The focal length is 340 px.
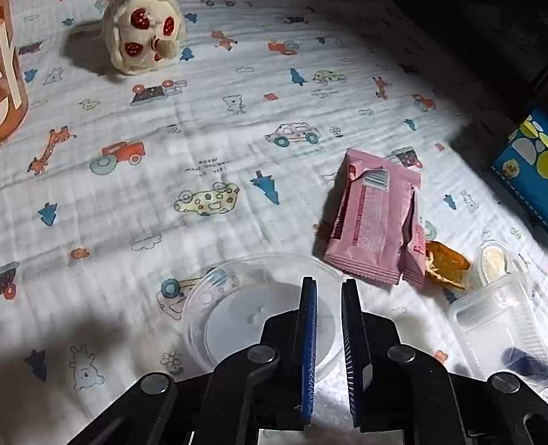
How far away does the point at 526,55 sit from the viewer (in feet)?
1.505

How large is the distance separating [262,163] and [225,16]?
262mm

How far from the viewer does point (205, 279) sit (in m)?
0.217

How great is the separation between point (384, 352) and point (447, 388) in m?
0.021

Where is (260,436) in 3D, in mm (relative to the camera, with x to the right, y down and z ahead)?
(-12, 124, 172)

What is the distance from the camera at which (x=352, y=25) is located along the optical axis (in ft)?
1.602

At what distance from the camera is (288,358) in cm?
8.0

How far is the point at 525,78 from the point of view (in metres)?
0.481

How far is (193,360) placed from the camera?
0.618 feet

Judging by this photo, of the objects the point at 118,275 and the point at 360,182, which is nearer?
the point at 118,275

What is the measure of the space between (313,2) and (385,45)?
14.6 cm

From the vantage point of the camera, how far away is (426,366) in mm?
69

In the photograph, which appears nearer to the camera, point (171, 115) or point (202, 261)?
point (202, 261)

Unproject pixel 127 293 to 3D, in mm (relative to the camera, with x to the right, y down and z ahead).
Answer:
(-93, 45, 198)

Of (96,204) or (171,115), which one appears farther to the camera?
(171,115)

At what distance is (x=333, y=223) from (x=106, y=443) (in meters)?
0.235

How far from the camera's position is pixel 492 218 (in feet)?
1.055

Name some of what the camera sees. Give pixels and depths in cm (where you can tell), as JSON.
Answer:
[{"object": "small plush toy", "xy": [144, 27], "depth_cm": 25.0}, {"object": "round clear plastic lid", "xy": [242, 314]}]
